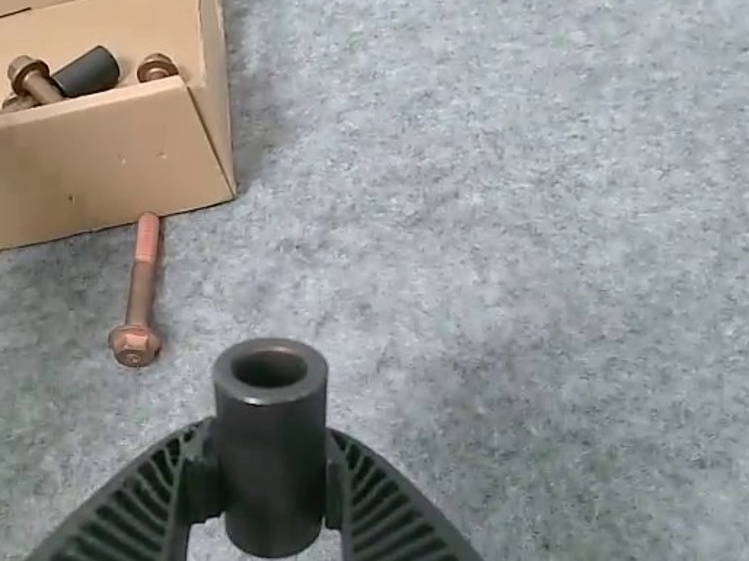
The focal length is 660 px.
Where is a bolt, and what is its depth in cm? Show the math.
Position in the image: (28, 72)
Edges: (15, 91), (48, 74)
Size in pixels = √((48 − 15)² + (91 − 74)²) = 37 px
True size ≈ 1.8 cm
Depth = focal length × true size ÷ size in pixels = 660 × 1.8 ÷ 37 = 32.1 cm
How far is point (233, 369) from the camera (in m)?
0.121
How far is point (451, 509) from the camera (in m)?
0.219
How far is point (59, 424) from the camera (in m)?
0.260
